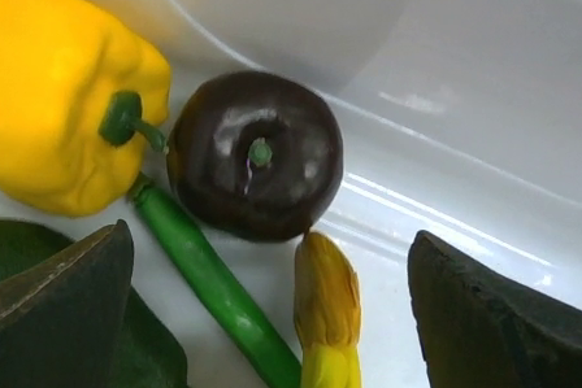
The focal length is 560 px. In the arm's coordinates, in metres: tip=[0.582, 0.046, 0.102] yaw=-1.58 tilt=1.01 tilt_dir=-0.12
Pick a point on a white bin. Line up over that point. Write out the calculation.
White bin: pixel (581, 92)
Spot straight below the gripper: (248, 246)
Error right in the picture ≈ 0.079 m
Error up in the picture ≈ 0.039 m
Picture right, in the arm's axes = (cos(yaw), sin(yaw)) = (cos(-1.58), sin(-1.58)) = (-0.009, -1.000)
Picture up, in the arm's axes = (-sin(yaw), cos(yaw)) = (1.000, -0.009)
Move = error right × picture right + error up × picture up = 0.079 × (-0.009, -1.000) + 0.039 × (1.000, -0.009) = (0.038, -0.079) m
Target = tip + move = (0.582, 0.046) + (0.038, -0.079) = (0.620, -0.033) m
Distance to move = √(0.038² + (-0.079)²) = 0.088 m
Lined up before moving (within 0.02 m)? 0.088 ≥ 0.02, so no
